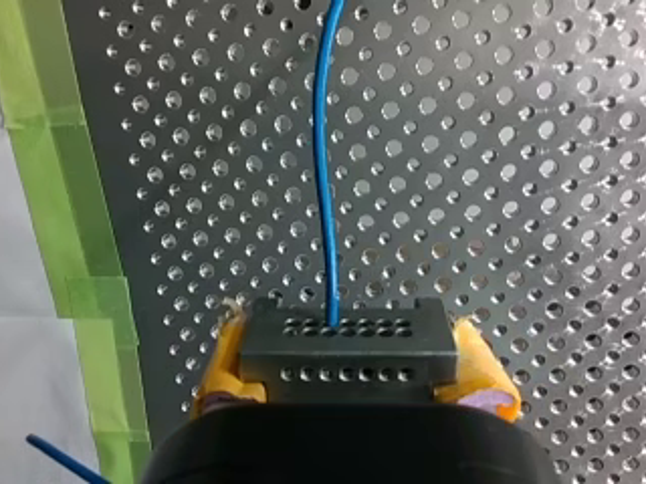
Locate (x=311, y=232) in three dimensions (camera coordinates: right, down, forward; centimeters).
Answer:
(-0.6, -0.5, 35.1)

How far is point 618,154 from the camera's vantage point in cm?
31.5

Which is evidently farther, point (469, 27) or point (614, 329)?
point (614, 329)

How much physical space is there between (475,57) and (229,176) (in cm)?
14.9

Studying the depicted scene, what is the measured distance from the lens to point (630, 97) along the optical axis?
1.010ft

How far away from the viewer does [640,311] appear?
1.092 ft

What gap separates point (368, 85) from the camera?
327 millimetres

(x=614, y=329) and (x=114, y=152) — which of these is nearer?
(x=614, y=329)

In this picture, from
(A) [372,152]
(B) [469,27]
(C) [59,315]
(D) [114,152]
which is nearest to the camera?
(B) [469,27]

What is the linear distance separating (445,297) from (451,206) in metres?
0.054

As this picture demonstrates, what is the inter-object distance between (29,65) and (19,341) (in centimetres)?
17.6

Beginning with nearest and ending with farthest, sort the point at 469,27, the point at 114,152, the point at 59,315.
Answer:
the point at 469,27
the point at 114,152
the point at 59,315

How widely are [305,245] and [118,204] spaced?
0.378 feet

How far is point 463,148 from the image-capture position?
32.7 centimetres

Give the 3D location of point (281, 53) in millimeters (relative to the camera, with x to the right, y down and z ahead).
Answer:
(-22, -101, 330)

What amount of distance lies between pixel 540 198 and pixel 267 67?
0.163 meters

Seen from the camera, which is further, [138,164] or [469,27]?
[138,164]

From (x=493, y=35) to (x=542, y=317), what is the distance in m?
0.156

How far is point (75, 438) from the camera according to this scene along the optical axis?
16.38 inches

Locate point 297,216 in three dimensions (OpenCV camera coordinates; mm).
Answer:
(-15, -15, 351)

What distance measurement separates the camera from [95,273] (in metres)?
0.381

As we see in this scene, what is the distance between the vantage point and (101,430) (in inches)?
16.08

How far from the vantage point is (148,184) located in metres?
0.361
